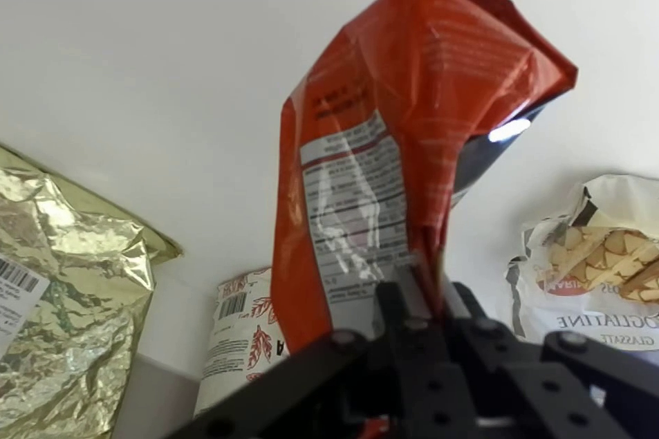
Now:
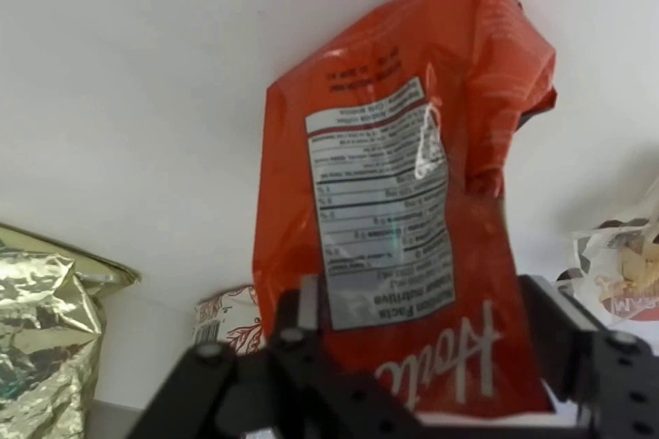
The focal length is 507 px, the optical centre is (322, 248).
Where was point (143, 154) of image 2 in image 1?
[238, 143]
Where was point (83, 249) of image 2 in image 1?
[146, 222]
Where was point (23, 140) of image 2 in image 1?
[153, 123]
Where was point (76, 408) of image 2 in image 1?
[127, 349]
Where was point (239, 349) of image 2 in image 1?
[263, 313]
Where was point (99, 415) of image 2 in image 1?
[137, 362]
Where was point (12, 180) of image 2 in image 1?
[124, 154]
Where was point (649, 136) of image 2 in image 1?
[571, 162]
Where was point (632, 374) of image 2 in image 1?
on the gripper
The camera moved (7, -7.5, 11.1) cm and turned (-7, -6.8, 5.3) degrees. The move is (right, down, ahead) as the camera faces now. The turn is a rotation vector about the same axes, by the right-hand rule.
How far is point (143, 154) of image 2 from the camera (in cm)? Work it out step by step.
Match in image 1: (238, 143)
Lens distortion: small
Corrected for the turn = (238, 143) rotated by (7, 6.8, -5.3) degrees = (285, 84)
Parallax in x = 285 - 143 = 142 px
Pixels from centre = 285 - 322 = -37 px
Depth = (focal length * move right - pixels from centre * move ahead) / parallax = (507 * 7 - (-37) * 11.1) / 142 = (3549 - (-410.7)) / 142 = 3959.7 / 142 = 27.9 cm
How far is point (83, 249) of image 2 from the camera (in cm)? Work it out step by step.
Match in image 1: (146, 222)
Lens distortion: small
Corrected for the turn = (146, 222) rotated by (7, 6.8, -5.3) degrees = (205, 175)
Parallax in x = 205 - 83 = 122 px
Pixels from centre = 205 - 322 = -117 px
Depth = (focal length * move right - pixels from centre * move ahead) / parallax = (507 * 7 - (-117) * 11.1) / 122 = (3549 - (-1298.7)) / 122 = 4847.7 / 122 = 39.7 cm
